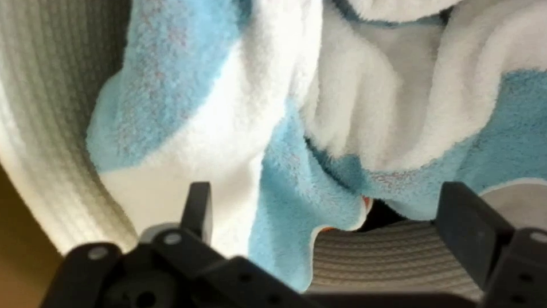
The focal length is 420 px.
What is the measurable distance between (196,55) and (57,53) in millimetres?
111

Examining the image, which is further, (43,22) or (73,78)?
(73,78)

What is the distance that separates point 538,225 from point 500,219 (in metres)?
0.272

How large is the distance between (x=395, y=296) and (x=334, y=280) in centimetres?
27.7

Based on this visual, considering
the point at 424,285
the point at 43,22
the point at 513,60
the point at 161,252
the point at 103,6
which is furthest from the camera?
the point at 424,285

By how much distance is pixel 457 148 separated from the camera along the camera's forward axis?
24.3 cm

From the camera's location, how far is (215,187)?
189mm

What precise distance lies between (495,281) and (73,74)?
0.758 ft

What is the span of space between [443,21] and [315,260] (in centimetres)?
21.7

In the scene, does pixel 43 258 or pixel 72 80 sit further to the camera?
pixel 43 258

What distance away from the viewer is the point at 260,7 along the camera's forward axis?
0.515 feet

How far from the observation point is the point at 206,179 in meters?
0.183

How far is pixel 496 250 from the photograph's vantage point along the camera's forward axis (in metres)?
0.130

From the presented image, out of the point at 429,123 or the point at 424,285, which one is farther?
the point at 424,285

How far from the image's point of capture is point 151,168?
17.3 cm

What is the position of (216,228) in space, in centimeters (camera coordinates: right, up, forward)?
(-2.8, -3.7, 20.6)

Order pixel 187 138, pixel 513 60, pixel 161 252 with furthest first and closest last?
pixel 513 60
pixel 187 138
pixel 161 252

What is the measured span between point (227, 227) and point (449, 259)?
0.255m

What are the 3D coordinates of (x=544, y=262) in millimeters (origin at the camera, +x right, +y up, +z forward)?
(67, -27, 108)

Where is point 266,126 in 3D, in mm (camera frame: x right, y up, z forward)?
(-3, 12, 183)

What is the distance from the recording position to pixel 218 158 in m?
0.181

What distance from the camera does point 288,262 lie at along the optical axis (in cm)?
29.1

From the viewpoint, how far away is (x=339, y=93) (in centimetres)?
24.9
